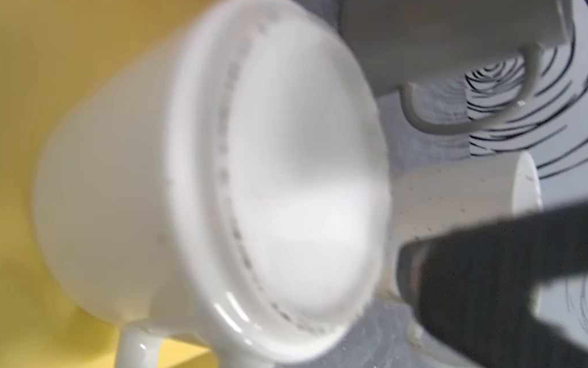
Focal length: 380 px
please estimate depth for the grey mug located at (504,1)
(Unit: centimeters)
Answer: 23.9
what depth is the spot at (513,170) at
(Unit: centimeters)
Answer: 22.7
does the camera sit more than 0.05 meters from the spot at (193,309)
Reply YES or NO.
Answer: YES.
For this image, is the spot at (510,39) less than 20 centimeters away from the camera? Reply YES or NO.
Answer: NO.
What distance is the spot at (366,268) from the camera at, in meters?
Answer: 0.110
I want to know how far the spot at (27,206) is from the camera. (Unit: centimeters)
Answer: 10.6
